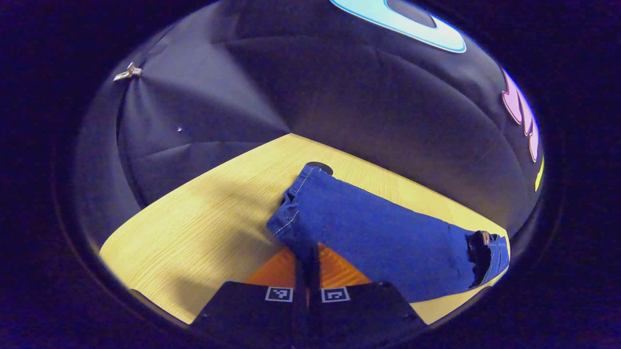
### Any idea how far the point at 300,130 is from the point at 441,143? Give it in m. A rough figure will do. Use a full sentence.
A straight line from the point at 300,130 to the point at 441,143 would be 0.34 m long.

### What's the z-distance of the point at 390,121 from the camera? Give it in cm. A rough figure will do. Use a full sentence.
Along the camera's viewing axis, the point at 390,121 is 27 cm out.

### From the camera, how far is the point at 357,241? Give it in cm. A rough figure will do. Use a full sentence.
Along the camera's viewing axis, the point at 357,241 is 16 cm out.

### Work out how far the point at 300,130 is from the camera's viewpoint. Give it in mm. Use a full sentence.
From the viewpoint of this photo, the point at 300,130 is 392 mm away.

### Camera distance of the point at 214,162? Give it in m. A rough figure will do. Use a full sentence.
Along the camera's viewing axis, the point at 214,162 is 0.39 m out.

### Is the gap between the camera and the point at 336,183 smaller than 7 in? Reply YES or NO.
NO

